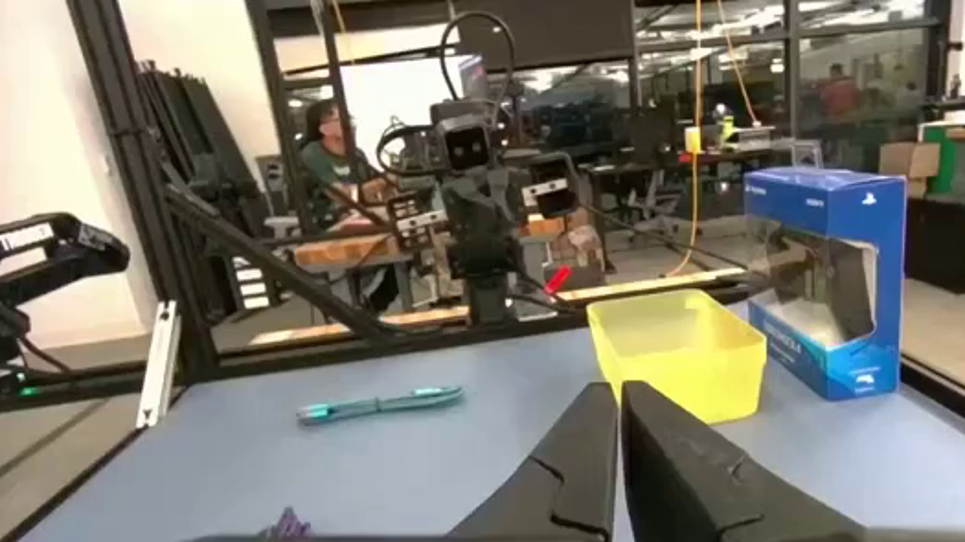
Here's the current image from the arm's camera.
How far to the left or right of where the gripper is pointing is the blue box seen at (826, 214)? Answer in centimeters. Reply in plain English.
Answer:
The lateral offset of the blue box seen at (826, 214) from the gripper fingertips is 18.6 cm right.
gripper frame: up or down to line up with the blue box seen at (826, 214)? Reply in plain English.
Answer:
In the tool frame, pointing straight at the blue box seen at (826, 214) requires the gripper to move down.
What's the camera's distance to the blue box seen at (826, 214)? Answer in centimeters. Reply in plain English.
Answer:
Along the camera's viewing axis, the blue box seen at (826, 214) is 45.9 cm out.
